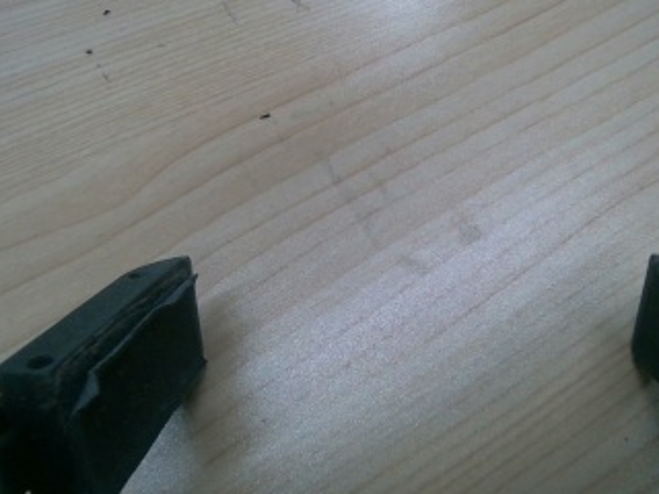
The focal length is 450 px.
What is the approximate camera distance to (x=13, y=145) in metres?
0.130

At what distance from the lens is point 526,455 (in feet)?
0.283

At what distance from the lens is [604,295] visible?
3.85 inches

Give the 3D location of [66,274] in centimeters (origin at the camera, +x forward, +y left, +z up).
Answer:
(11.2, 6.2, -0.7)

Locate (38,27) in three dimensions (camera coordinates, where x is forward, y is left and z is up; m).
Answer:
(0.150, 0.092, 0.070)

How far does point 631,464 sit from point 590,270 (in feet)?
0.136

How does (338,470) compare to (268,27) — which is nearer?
(338,470)

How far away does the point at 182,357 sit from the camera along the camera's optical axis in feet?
0.268

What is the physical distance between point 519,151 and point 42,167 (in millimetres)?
128

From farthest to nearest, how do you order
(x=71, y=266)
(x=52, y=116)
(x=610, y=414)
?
(x=52, y=116)
(x=71, y=266)
(x=610, y=414)

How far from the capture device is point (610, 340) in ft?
0.307

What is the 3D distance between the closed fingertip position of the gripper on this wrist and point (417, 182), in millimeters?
25

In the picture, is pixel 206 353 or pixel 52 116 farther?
pixel 52 116

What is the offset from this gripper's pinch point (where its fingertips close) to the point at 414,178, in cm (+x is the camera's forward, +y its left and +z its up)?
(0.3, -0.3, 2.6)

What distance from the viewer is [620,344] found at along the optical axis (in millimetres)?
93

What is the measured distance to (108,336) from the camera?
0.065 metres

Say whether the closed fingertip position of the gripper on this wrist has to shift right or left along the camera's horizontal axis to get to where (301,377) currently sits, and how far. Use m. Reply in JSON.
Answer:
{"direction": "left", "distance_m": 0.026}

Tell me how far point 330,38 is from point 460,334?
98 mm

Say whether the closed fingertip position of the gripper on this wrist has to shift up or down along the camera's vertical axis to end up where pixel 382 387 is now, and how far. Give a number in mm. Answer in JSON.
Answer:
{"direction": "down", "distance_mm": 23}

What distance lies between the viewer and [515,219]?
10.8 cm

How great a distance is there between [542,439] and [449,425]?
19 millimetres

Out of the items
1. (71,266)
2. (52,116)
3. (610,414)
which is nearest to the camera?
(610,414)

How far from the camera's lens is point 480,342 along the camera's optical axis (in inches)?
3.79

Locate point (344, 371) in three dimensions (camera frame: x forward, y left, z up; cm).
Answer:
(9.7, -0.4, -2.7)

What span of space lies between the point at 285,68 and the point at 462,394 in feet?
0.338

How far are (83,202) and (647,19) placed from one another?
0.176 meters

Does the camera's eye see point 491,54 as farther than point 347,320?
Yes
